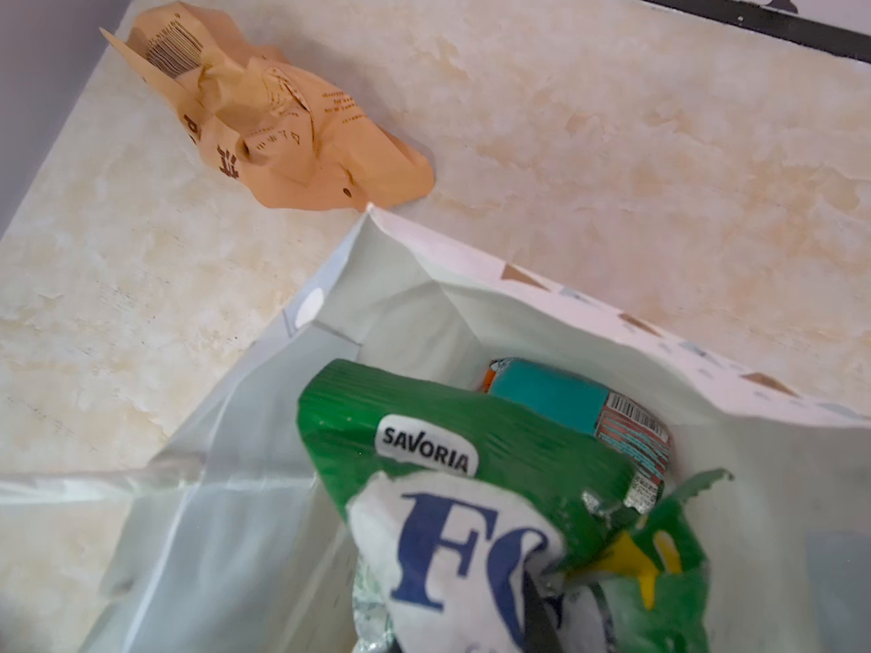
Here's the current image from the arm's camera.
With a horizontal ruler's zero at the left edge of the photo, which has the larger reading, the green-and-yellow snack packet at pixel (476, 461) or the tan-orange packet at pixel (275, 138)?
The green-and-yellow snack packet.
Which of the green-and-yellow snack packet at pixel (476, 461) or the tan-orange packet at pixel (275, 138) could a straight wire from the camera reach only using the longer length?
The tan-orange packet.
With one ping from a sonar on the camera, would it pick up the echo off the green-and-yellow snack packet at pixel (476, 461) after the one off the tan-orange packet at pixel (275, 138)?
No.
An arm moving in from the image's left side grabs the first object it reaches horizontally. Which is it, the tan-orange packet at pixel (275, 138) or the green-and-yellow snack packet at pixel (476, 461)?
The tan-orange packet.
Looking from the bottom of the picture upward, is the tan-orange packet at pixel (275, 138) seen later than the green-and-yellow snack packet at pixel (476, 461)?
Yes.
